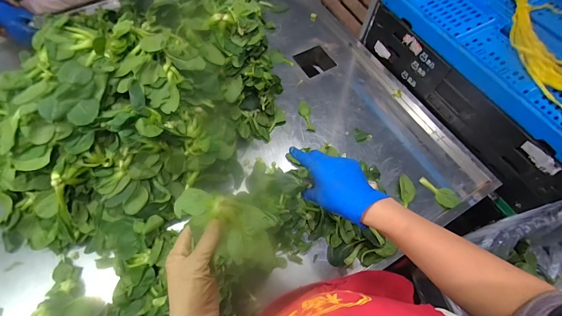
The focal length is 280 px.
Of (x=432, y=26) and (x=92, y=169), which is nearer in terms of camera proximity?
(x=92, y=169)

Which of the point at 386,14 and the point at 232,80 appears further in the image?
the point at 386,14

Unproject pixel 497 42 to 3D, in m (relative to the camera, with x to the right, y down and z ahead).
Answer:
(0.467, -0.250, 0.602)

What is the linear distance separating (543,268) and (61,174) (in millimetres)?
1110

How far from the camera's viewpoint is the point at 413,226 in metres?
0.358

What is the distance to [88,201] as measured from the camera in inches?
20.72

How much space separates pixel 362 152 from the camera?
2.207ft

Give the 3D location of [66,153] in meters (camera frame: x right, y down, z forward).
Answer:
(-0.352, -0.008, 0.458)

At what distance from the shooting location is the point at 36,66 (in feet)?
1.537

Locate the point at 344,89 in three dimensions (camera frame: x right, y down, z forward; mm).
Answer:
(174, -188, 766)

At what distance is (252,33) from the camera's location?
1.875ft

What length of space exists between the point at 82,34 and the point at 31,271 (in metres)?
0.456

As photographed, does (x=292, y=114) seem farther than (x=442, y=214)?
Yes

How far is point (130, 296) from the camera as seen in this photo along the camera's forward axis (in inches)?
19.19

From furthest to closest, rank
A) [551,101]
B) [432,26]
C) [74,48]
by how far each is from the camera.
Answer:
[432,26] > [551,101] > [74,48]

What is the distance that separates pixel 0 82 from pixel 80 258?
34.4 centimetres

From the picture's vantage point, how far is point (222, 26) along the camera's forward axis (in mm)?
536

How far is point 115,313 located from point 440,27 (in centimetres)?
86.5

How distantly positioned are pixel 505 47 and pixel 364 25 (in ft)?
1.085

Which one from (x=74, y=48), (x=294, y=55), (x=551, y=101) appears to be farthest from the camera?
(x=294, y=55)

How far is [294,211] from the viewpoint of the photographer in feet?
1.860

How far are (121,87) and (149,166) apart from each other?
0.468ft

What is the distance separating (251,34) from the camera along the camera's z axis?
1.873 ft
